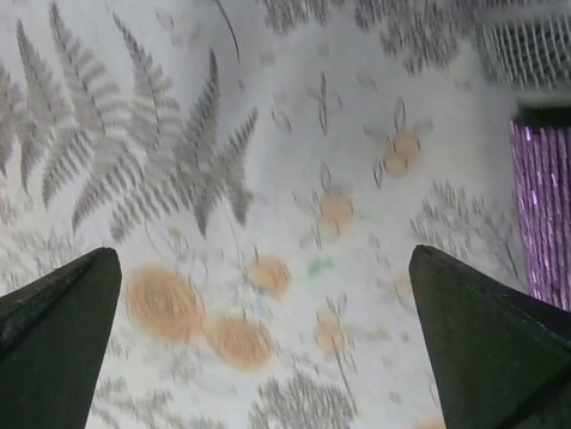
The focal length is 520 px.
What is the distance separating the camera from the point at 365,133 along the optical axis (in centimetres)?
19.6

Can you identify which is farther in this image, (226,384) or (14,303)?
(226,384)

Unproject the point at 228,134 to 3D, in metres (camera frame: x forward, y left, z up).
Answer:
(0.209, 0.023, 0.032)

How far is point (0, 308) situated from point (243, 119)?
127 mm

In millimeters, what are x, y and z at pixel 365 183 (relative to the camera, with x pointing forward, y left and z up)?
(202, -31, 12)

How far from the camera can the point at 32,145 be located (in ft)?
0.767

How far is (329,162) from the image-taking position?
203 mm

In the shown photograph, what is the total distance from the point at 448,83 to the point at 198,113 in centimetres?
9.7

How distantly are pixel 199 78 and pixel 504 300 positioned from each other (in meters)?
0.145

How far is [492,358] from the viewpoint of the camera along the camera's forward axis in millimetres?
99

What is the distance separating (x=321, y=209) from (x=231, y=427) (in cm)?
12.8

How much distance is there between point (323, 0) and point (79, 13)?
0.101 meters

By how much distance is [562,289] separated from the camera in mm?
164

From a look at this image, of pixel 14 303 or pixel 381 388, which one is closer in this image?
pixel 14 303

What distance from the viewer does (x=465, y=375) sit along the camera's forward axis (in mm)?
113

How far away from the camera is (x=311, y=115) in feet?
0.650

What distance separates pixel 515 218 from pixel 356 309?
0.073 metres

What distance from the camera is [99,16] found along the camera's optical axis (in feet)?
0.670

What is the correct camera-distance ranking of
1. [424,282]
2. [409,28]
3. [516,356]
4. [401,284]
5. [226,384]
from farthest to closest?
1. [226,384]
2. [401,284]
3. [409,28]
4. [424,282]
5. [516,356]

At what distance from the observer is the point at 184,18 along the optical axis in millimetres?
196

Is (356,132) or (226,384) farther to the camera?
(226,384)

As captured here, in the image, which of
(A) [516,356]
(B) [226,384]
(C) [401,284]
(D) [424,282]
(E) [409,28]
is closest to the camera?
(A) [516,356]

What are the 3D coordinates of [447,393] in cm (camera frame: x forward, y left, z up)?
(12.5, -3.8, -4.2)
